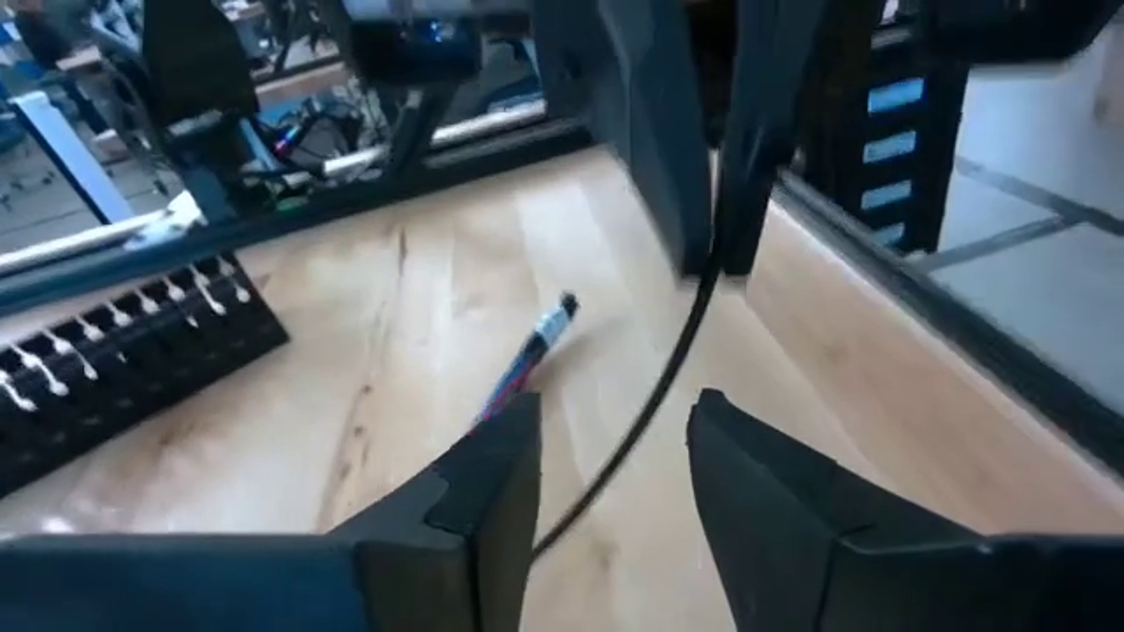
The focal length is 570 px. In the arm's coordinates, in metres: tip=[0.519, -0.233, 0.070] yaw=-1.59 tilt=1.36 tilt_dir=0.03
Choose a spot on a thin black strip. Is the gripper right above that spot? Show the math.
Thin black strip: at (1075, 411)
Going straight down, the gripper lands at: (666, 623)
Gap right in the image: about 0.130 m
Gap up in the image: about 0.047 m
Image right, in the arm's axes = (cos(yaw), sin(yaw)) = (cos(-1.59), sin(-1.59)) = (-0.019, -1.000)
Image up, in the arm's axes = (-sin(yaw), cos(yaw)) = (1.000, -0.019)
Move = gap right * image right + gap up * image up = 0.130 * (-0.019, -1.000) + 0.047 * (1.000, -0.019) = (0.045, -0.131) m
Goal = tip + move = (0.519, -0.233) + (0.045, -0.131) = (0.564, -0.364) m
Length of the move = sqrt(0.045^2 + (-0.131)^2) = 0.139 m
Lined up (within 0.02 m)? 0.139 >= 0.02, so no
